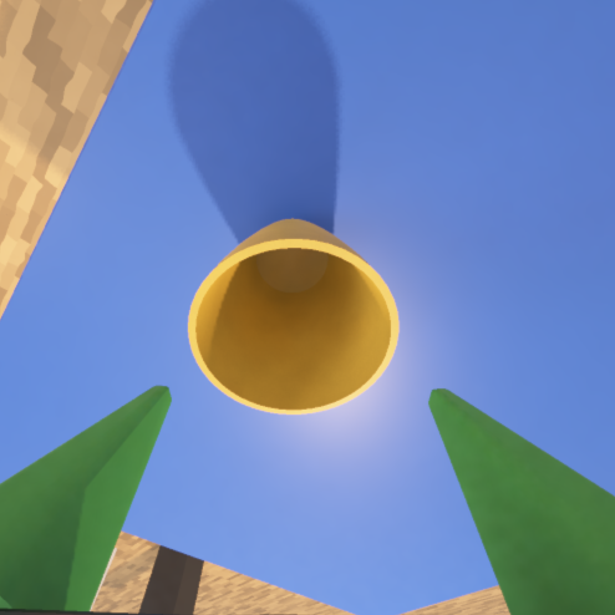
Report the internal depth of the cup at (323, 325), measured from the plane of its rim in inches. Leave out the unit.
4.4
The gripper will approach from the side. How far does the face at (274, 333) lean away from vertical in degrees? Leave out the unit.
9
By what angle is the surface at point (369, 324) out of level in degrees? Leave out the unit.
83
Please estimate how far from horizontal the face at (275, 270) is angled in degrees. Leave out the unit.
0
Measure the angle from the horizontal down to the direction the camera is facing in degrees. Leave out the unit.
61
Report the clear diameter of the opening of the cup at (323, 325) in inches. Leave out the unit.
3.6
